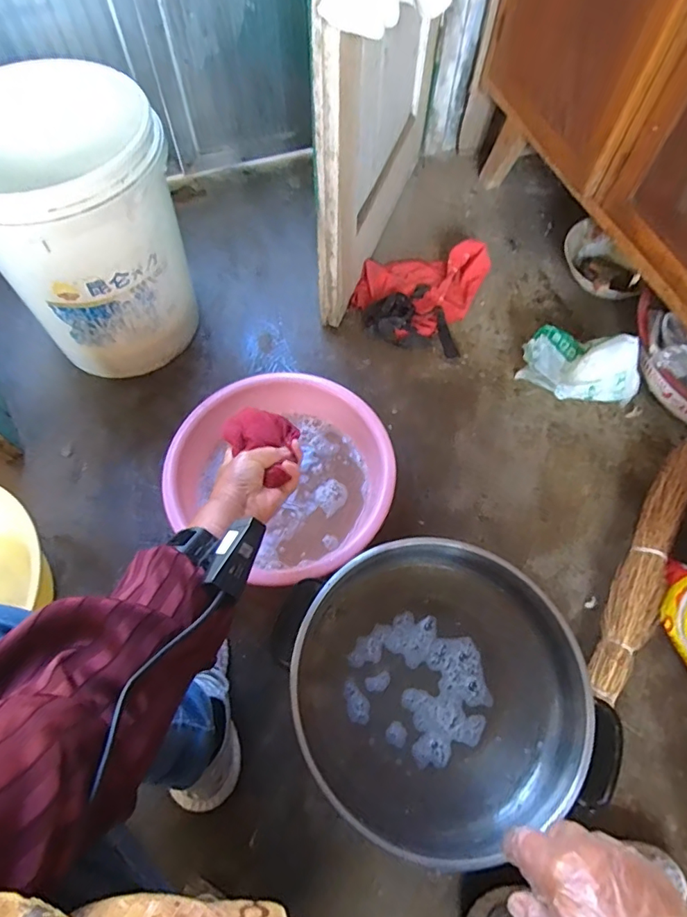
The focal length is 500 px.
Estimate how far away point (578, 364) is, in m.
0.797
